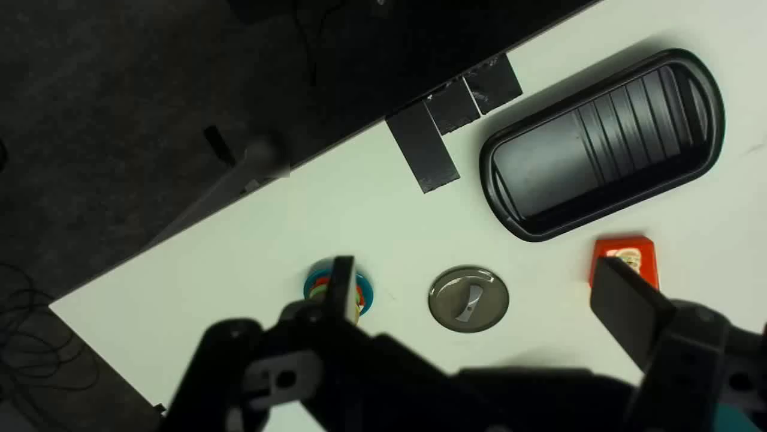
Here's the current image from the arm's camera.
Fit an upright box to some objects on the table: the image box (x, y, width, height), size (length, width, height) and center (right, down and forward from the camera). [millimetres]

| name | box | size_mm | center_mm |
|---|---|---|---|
| black tray | [480, 49, 244, 192] | [253, 147, 30] | [241, -74, 503] |
| gray pot lid | [428, 266, 81, 66] | [108, 103, 16] | [120, 121, 619] |

